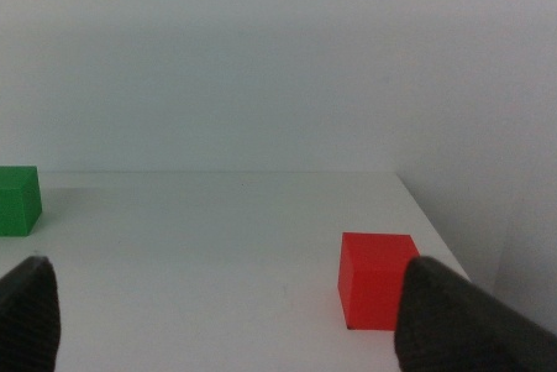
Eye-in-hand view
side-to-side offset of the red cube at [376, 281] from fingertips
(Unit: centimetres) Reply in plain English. The left/right gap between the gripper fingers and the red cube at [376, 281] measures 11.4 centimetres to the right.
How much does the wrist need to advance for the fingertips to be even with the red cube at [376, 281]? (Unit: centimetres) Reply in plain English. Only counting the approach direction, the red cube at [376, 281] is forward of the fingertip plane by 23.0 centimetres.
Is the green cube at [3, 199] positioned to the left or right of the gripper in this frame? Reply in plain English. To reach the green cube at [3, 199], the hand has to go left.
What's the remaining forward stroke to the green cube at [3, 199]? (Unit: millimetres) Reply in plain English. To be level with the green cube at [3, 199], the gripper must still advance 363 millimetres.
